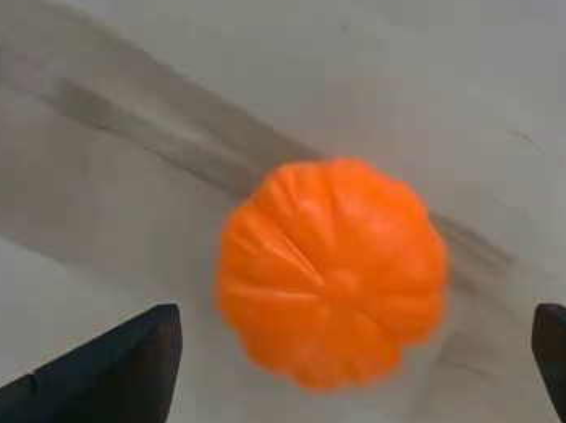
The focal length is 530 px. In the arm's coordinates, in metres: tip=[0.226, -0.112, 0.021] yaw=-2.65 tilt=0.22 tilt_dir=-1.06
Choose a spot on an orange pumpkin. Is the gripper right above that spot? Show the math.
Orange pumpkin: pixel (332, 272)
Going straight down, the gripper lands at: (374, 326)
Offset right in the picture ≈ -0.009 m
Offset up in the picture ≈ 0.013 m
Picture right, in the arm's axes = (cos(yaw), sin(yaw)) = (cos(-2.65), sin(-2.65)) = (-0.882, -0.472)
Picture up, in the arm's axes = (-sin(yaw), cos(yaw)) = (0.472, -0.882)
Move = offset right × picture right + offset up × picture up = -0.009 × (-0.882, -0.472) + 0.013 × (0.472, -0.882) = (0.014, -0.007) m
Goal = tip + move = (0.226, -0.112) + (0.014, -0.007) = (0.240, -0.119) m
Length of the move = √(0.014² + (-0.007)²) = 0.016 m
Lined up (within 0.02 m)? 0.016 < 0.02, so yes
